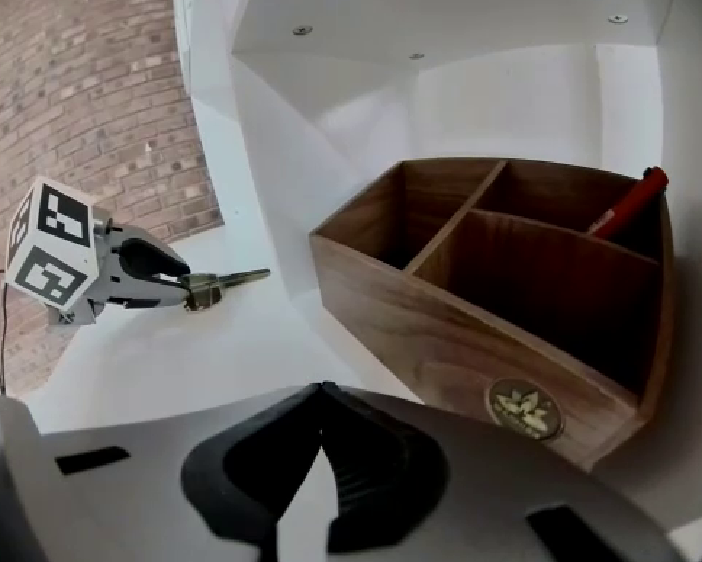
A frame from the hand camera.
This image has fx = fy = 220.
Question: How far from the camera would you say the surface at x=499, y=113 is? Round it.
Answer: approx. 24 cm

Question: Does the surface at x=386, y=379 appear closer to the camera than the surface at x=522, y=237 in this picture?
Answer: no

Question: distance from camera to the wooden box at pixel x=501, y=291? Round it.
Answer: approx. 10 cm

